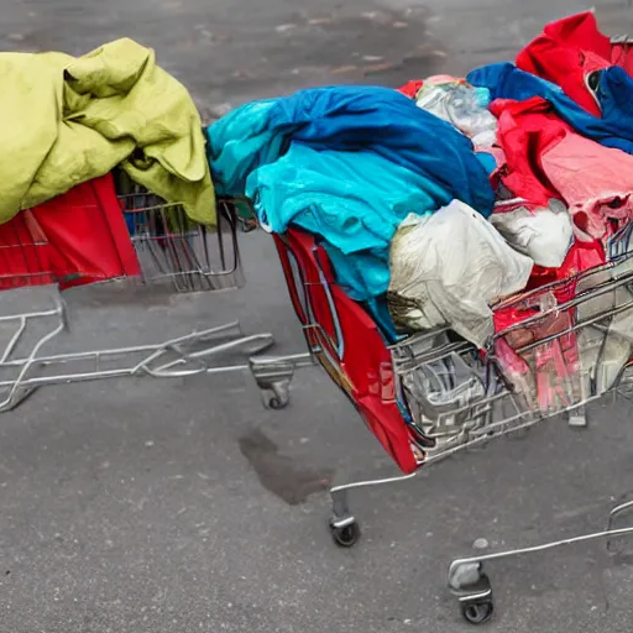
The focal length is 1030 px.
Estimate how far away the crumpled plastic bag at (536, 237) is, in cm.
243.8
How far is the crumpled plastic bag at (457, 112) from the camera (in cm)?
292.2
